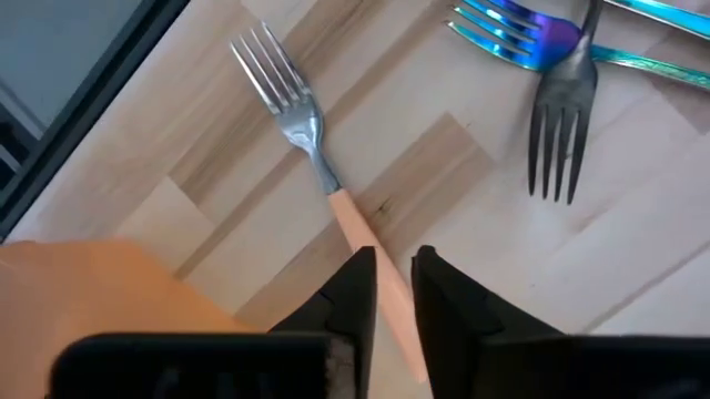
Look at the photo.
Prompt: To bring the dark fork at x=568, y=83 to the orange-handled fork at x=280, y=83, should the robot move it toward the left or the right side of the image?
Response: left

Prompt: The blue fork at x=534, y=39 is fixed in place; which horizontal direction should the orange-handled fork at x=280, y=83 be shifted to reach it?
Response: right

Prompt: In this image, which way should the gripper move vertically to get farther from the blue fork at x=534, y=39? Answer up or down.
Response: down

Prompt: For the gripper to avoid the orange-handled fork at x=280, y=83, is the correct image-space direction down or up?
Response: down

